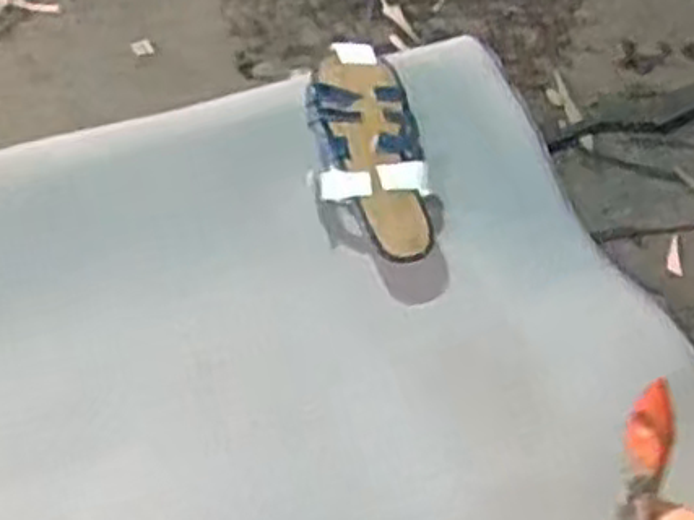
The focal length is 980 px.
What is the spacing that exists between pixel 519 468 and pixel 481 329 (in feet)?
0.444

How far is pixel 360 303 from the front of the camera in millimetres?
869

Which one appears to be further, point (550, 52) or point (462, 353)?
point (550, 52)

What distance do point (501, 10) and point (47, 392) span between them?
0.714 metres

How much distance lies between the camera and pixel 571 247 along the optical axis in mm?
896

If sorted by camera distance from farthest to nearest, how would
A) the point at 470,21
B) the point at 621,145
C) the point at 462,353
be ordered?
1. the point at 470,21
2. the point at 621,145
3. the point at 462,353

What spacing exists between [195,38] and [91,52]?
0.114 m

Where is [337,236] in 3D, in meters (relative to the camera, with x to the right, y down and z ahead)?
(-0.009, -0.022, 0.897)

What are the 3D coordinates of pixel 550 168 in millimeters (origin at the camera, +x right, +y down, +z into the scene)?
(195, -88, 936)

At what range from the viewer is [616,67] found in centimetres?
110.6

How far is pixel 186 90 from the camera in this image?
1031 mm

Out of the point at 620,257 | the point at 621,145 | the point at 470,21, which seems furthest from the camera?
the point at 470,21

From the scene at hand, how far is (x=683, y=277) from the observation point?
89.5 centimetres

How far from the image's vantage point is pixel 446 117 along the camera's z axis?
3.083 feet

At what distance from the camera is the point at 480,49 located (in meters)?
0.967

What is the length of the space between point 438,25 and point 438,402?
54.8 cm

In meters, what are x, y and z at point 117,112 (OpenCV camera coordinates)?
(-0.232, -0.149, 0.998)

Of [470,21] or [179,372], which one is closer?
[179,372]

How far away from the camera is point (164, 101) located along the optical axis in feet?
3.310

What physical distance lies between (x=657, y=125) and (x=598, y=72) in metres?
0.097

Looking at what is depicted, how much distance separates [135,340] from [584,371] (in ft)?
1.277

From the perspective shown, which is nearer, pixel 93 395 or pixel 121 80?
pixel 93 395

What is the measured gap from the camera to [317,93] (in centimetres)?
88.9
